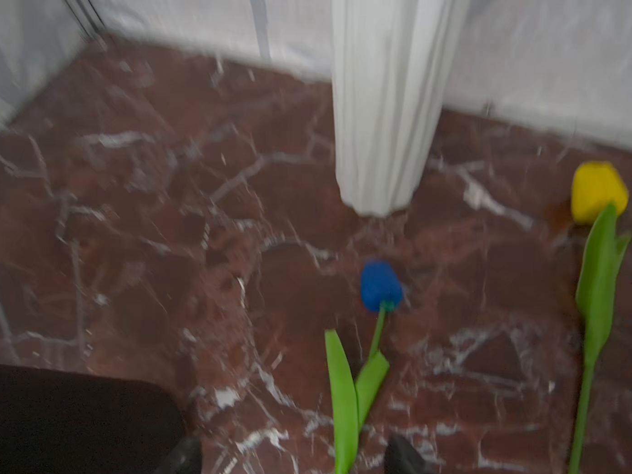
- Camera view: the yellow tulip located at (599, 192) left or right of the gripper?
- Right
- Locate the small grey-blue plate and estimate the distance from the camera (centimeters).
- Not in the image
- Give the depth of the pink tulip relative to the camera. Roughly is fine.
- Not in the image
